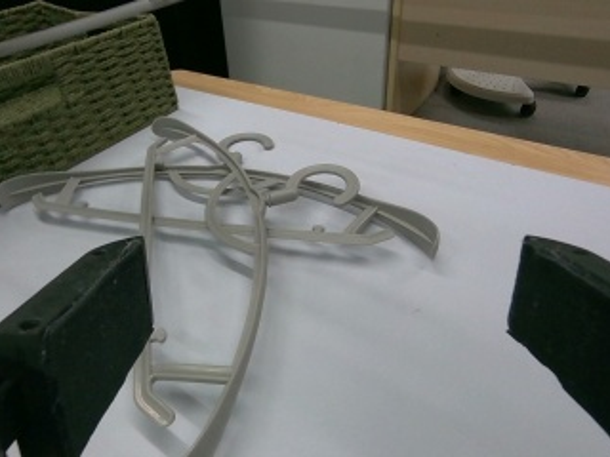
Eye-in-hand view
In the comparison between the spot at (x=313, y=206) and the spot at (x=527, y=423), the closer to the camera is the spot at (x=527, y=423).
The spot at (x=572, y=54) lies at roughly 1.179 meters from the camera.
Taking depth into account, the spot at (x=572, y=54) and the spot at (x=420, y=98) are 0.662 meters apart.
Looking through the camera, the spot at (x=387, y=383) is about 0.247 meters away.
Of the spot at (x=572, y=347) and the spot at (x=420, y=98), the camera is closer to the spot at (x=572, y=347).
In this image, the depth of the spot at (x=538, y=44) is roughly 1.209 meters.
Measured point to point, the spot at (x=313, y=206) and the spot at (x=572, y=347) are 0.309 meters apart.
